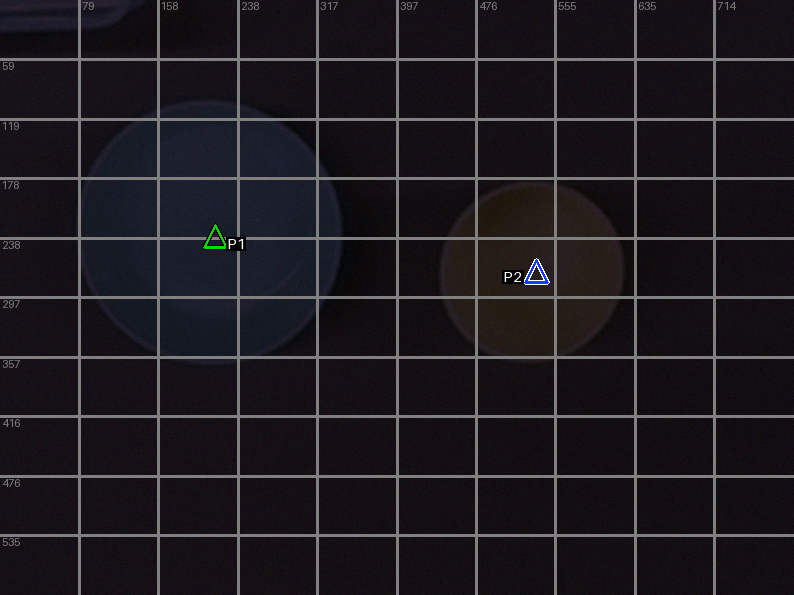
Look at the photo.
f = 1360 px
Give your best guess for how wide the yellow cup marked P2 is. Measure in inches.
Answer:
3.2
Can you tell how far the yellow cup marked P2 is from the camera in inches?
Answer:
24.9
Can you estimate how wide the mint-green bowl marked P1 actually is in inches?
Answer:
4.9
